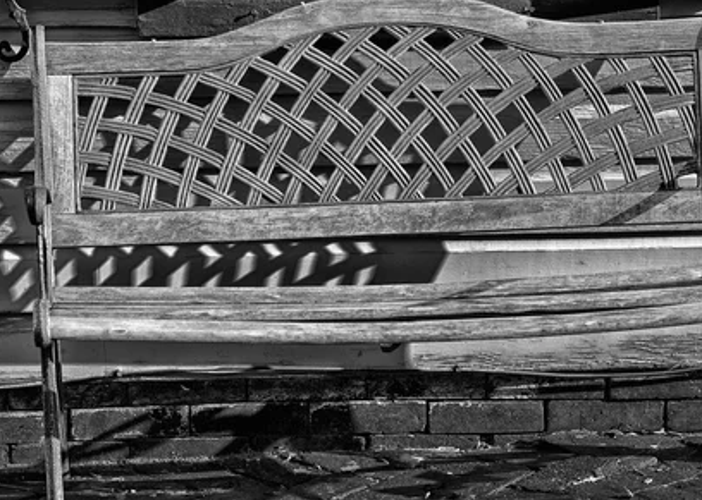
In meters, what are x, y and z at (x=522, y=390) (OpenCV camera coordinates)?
(0.50, 0.41, 4.85)

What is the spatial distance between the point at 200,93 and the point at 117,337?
1123 millimetres

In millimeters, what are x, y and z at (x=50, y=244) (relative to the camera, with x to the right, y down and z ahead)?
(-725, -12, 4074)

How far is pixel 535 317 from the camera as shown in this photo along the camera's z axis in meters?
3.90

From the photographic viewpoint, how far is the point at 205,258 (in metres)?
4.74

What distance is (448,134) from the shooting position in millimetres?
4438

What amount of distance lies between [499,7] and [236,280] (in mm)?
1060

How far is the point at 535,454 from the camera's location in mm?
4664

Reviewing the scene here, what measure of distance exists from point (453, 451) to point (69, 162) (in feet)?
4.52

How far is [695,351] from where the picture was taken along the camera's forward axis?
486cm

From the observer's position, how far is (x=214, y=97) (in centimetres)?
460

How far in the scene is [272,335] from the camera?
12.5ft

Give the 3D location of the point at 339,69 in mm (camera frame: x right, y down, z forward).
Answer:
(-29, -473, 4390)

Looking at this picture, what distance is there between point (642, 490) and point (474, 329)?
772 mm

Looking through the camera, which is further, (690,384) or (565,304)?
(690,384)

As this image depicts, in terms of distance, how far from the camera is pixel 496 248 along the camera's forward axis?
4.75 m

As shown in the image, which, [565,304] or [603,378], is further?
[603,378]

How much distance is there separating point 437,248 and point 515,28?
727mm

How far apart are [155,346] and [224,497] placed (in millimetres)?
609

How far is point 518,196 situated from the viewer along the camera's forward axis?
4340 mm
